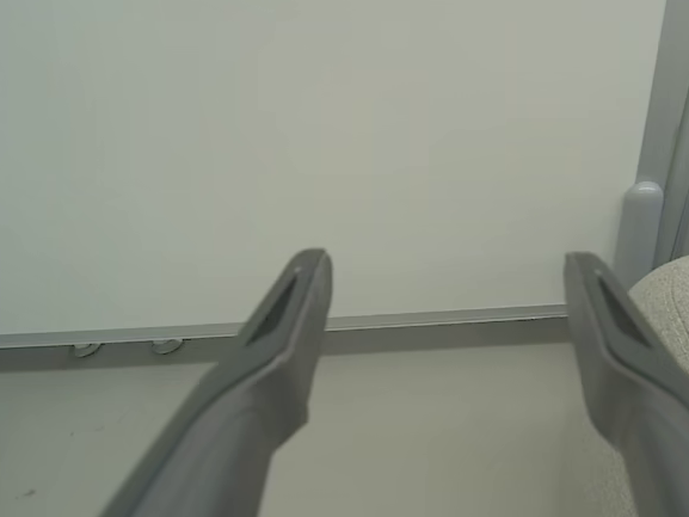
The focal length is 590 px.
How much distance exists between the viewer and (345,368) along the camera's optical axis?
66.9 cm

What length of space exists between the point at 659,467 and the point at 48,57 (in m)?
0.534

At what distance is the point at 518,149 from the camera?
502 mm

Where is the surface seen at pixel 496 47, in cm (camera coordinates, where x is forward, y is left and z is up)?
(45.1, -12.3, 17.2)

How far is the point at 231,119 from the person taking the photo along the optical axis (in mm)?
507

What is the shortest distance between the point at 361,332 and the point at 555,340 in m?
0.230

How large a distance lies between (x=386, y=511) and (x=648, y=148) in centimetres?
40.2

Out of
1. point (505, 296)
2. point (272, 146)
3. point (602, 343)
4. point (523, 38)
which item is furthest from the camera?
point (505, 296)

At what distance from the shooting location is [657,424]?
2.79 inches

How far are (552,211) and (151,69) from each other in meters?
0.374

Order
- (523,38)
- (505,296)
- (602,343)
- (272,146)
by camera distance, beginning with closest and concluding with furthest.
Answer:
1. (602,343)
2. (523,38)
3. (272,146)
4. (505,296)

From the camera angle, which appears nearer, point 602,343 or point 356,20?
point 602,343

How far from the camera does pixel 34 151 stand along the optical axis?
1.772ft

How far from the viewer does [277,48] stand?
1.533 ft

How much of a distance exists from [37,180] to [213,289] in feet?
0.609

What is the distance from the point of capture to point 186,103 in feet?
1.649

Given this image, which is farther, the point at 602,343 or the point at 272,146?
the point at 272,146

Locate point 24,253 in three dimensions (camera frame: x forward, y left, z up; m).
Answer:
(0.609, 0.307, 0.006)

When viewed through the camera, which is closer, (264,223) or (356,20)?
(356,20)

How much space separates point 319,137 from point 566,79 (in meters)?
0.218

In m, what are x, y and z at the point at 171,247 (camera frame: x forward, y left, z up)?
(0.593, 0.165, 0.011)

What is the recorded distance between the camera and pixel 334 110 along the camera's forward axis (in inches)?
19.50

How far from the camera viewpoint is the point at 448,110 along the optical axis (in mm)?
486
